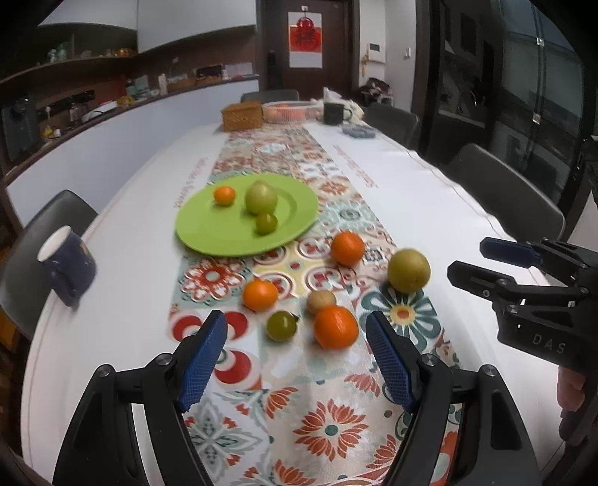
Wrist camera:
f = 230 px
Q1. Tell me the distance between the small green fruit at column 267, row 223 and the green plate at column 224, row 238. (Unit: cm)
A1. ~6.4 cm

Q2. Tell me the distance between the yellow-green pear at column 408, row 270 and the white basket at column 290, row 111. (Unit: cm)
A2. ~85.9 cm

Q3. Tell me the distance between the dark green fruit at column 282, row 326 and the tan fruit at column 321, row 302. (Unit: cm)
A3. ~4.3 cm

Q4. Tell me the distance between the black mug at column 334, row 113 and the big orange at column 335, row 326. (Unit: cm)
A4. ~87.3 cm

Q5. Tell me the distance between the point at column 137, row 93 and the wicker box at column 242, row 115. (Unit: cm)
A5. ~174.5 cm

